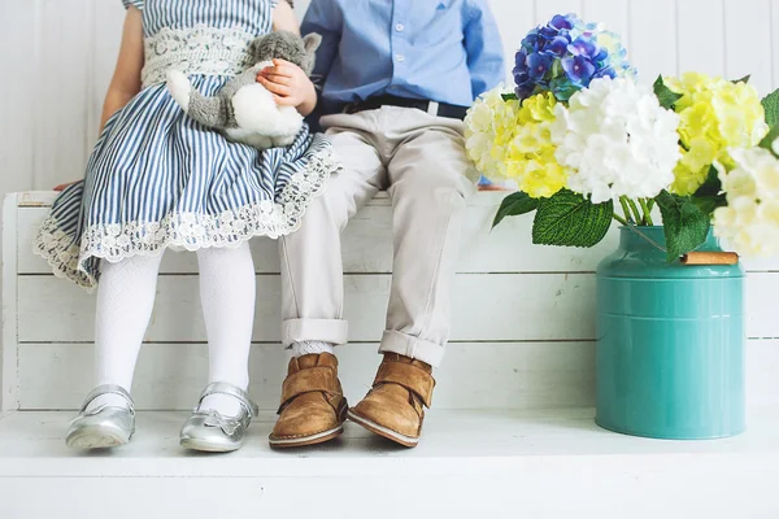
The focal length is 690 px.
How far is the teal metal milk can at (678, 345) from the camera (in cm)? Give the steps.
Edge pixels: (658, 225), (658, 438)
True size ≈ 28.8 cm
Size in pixels = 438 - 225 = 213 px
Depth = focal length * true size / size in pixels = 690 * 28.8 / 213 = 93.3 cm
